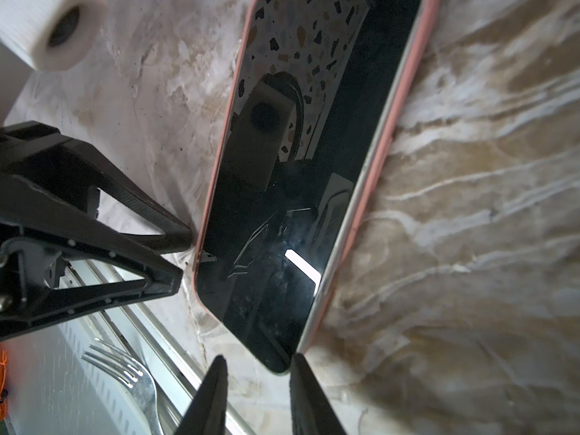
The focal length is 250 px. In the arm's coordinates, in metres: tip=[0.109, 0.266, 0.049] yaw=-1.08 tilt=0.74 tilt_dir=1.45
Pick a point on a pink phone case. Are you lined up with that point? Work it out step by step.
Pink phone case: at (423, 25)
Spot straight below the gripper: (287, 341)
Offset right in the picture ≈ 0.047 m
Offset up in the picture ≈ 0.110 m
Picture right, in the arm's axes = (cos(yaw), sin(yaw)) = (cos(-1.08), sin(-1.08)) = (0.471, -0.882)
Picture up, in the arm's axes = (-sin(yaw), cos(yaw)) = (0.882, 0.471)
Move = offset right * picture right + offset up * picture up = 0.047 * (0.471, -0.882) + 0.110 * (0.882, 0.471) = (0.119, 0.010) m
Target = tip + move = (0.109, 0.266) + (0.119, 0.010) = (0.228, 0.276) m
Distance to move = sqrt(0.119^2 + 0.010^2) = 0.119 m
Lined up (within 0.02 m)? 0.119 >= 0.02, so no
